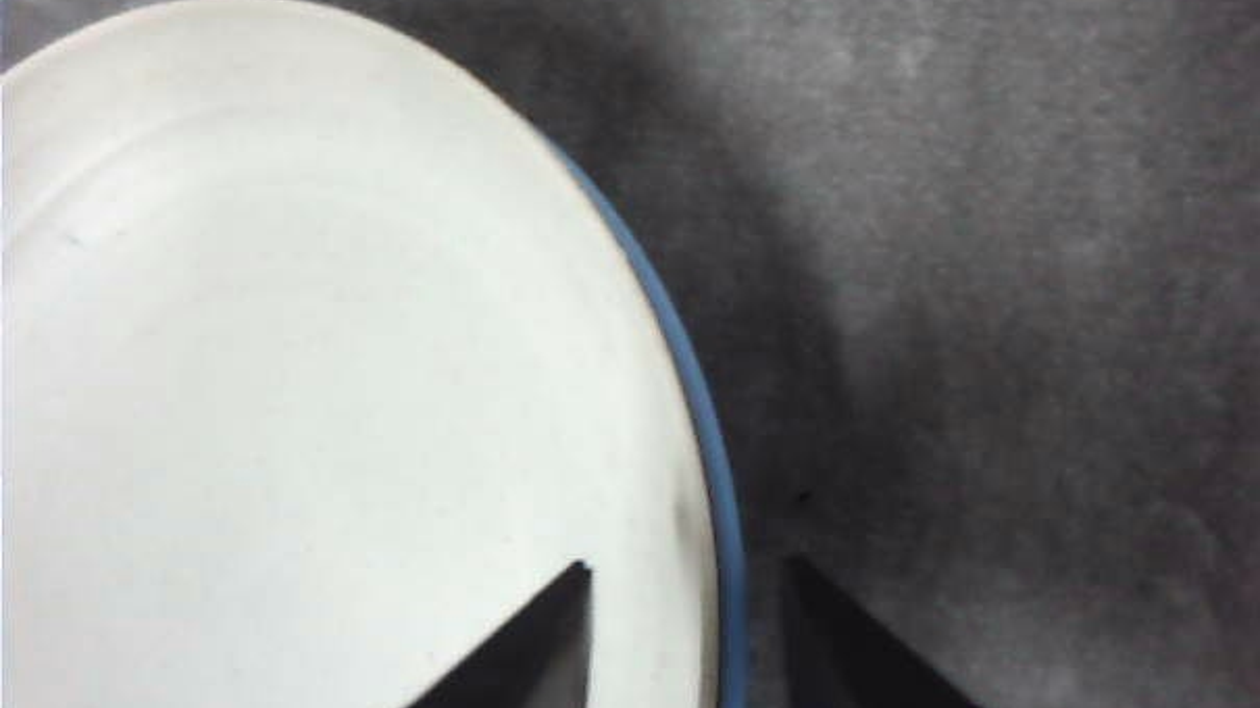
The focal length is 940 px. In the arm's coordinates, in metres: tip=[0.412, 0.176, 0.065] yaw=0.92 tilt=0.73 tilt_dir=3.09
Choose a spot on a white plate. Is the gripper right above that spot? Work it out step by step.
White plate: at (340, 373)
Spot straight below the gripper: (690, 591)
Error right in the image ~ -0.075 m
Error up in the image ~ 0.037 m
Image right, in the arm's axes = (cos(yaw), sin(yaw)) = (cos(0.92), sin(0.92)) = (0.606, 0.796)
Image up, in the arm's axes = (-sin(yaw), cos(yaw)) = (-0.796, 0.606)
Move = error right * image right + error up * image up = -0.075 * (0.606, 0.796) + 0.037 * (-0.796, 0.606) = (-0.075, -0.037) m
Target = tip + move = (0.412, 0.176) + (-0.075, -0.037) = (0.337, 0.139) m
Length of the move = sqrt((-0.075)**2 + (-0.037)**2) = 0.084 m
Lined up (within 0.02 m)? 0.084 >= 0.02, so no
